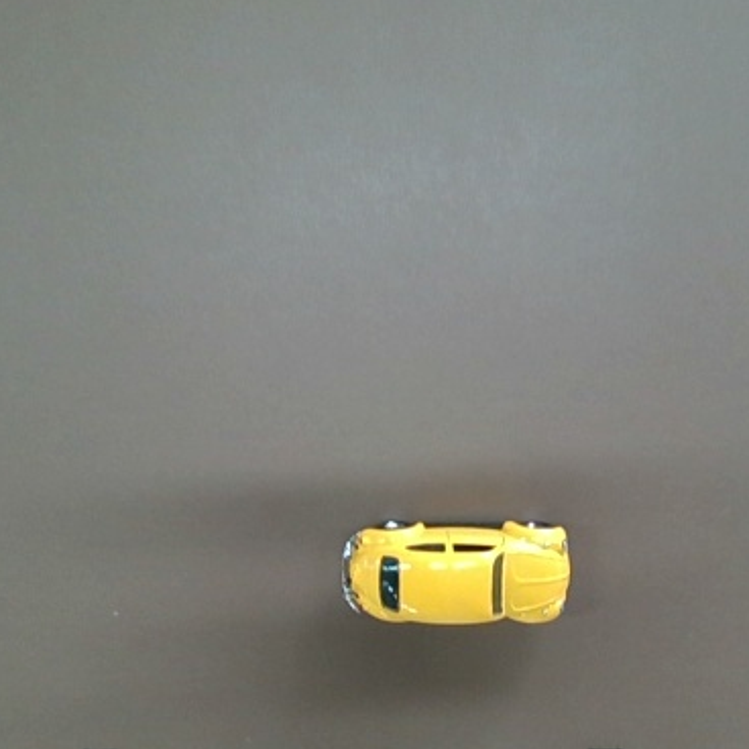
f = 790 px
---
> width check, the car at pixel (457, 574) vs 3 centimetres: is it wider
yep
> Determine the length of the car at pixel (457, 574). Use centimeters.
10.9
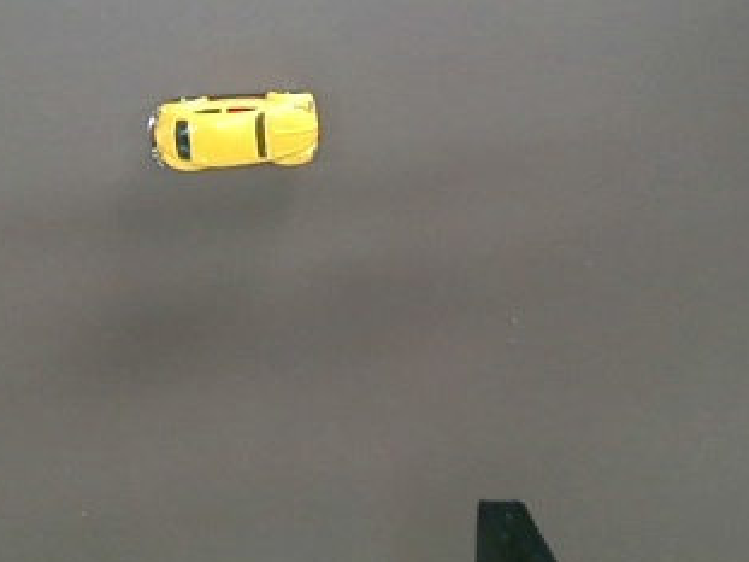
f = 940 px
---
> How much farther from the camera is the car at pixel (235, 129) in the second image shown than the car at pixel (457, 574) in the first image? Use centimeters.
22.9
